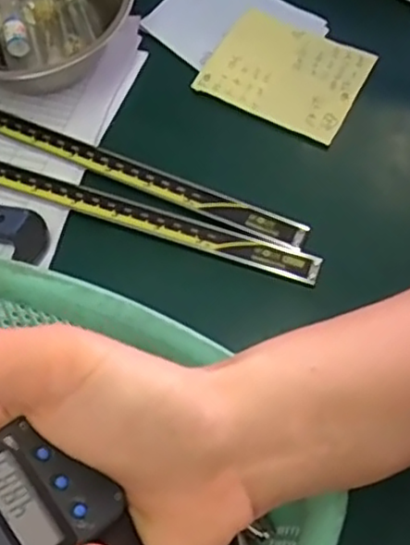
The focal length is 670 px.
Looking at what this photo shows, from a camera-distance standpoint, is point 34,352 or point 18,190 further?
point 18,190

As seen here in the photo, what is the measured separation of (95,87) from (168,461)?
0.30m

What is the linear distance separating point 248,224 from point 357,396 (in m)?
0.17

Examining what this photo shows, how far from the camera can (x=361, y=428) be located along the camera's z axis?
0.22m

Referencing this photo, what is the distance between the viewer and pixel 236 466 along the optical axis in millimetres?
197

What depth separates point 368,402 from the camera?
0.22 metres

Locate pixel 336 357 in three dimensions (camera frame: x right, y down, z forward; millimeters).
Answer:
(43, 28, 218)

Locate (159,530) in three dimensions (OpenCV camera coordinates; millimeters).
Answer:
(-13, 77, 198)

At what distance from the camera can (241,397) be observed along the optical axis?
0.20 meters

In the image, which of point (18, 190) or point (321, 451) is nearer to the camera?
point (321, 451)

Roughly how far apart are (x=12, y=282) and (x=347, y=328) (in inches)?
5.74

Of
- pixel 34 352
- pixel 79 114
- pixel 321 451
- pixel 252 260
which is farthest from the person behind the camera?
pixel 79 114

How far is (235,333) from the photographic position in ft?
1.76

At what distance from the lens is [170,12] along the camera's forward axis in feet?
1.44

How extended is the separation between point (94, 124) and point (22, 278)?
151mm

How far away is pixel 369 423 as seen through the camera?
220mm

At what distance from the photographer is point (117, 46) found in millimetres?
438

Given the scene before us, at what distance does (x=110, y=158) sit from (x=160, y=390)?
234 millimetres

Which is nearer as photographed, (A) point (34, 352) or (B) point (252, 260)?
(A) point (34, 352)

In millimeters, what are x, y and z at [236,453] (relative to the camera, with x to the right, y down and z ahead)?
(9, 53, 195)

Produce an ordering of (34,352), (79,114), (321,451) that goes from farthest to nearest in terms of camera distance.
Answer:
(79,114) > (321,451) > (34,352)

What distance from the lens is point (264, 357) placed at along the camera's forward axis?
0.692 feet

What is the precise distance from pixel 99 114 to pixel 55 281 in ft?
0.53
